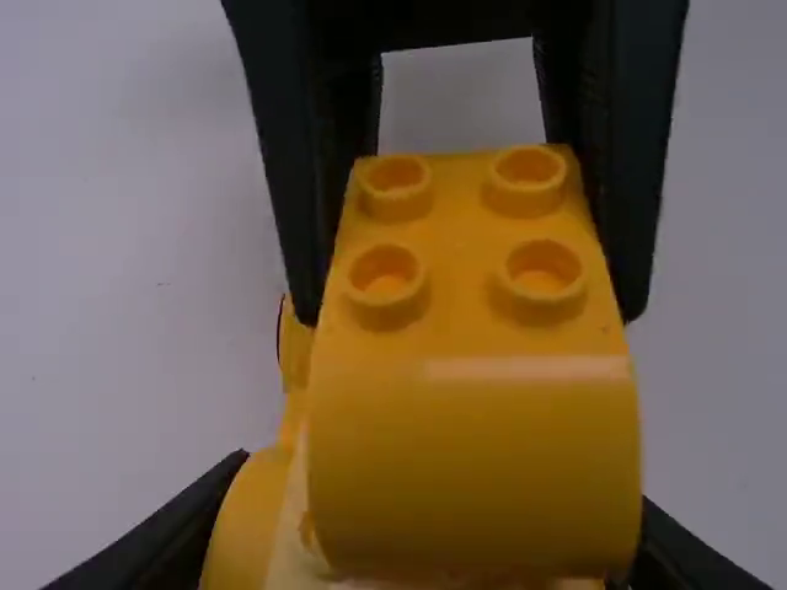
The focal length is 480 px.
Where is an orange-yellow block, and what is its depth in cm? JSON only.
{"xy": [474, 424], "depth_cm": 4.7}
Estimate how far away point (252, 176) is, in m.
0.170
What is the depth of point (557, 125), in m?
0.092
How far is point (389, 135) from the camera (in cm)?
18.0
